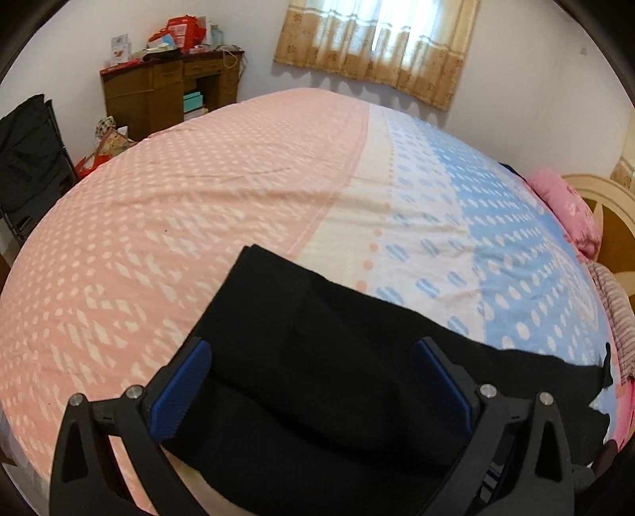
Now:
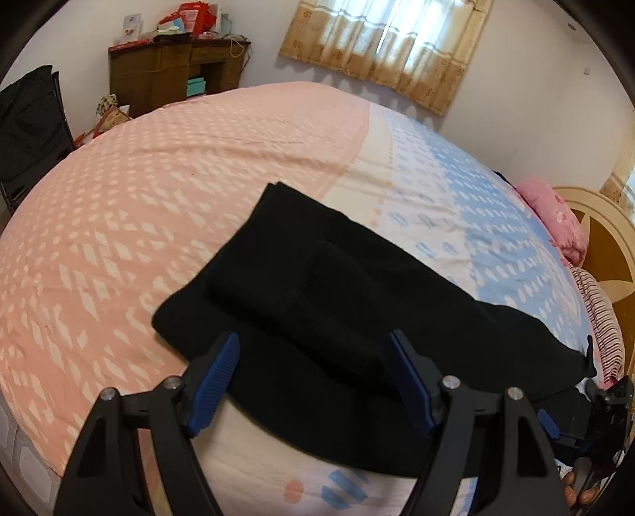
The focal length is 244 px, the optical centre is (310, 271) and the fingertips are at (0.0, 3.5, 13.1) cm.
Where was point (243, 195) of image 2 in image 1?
[218, 254]
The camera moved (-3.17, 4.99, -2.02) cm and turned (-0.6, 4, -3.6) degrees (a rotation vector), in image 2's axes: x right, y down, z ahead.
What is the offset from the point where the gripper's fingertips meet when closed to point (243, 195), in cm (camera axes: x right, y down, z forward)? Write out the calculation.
In image 1: (218, 254)
Lens distortion: too large to triangulate
Depth by eye ≈ 22.2 cm
Right of the camera ≈ -6.4 cm
Down from the camera ≈ -7.3 cm
Offset = (right, down, depth) - fingertips = (-6.4, -7.3, 22.2) - (0.0, 3.5, 13.1) = (-6.4, -10.8, 9.1) cm
Is that point where the fingertips would close? no
